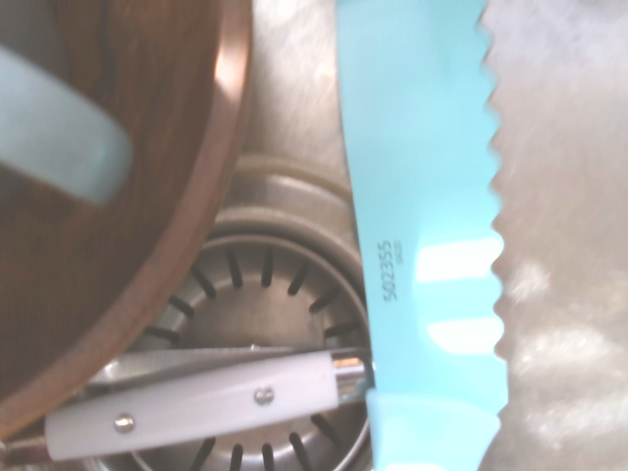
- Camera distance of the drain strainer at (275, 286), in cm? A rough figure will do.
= 19
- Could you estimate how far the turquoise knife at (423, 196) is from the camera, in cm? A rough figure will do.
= 18
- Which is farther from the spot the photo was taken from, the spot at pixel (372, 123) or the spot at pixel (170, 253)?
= spot at pixel (372, 123)
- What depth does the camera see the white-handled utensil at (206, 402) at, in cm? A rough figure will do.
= 16
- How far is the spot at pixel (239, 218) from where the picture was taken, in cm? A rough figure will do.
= 18
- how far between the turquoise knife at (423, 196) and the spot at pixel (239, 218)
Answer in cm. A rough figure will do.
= 6
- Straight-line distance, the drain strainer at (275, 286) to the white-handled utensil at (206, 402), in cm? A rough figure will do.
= 5
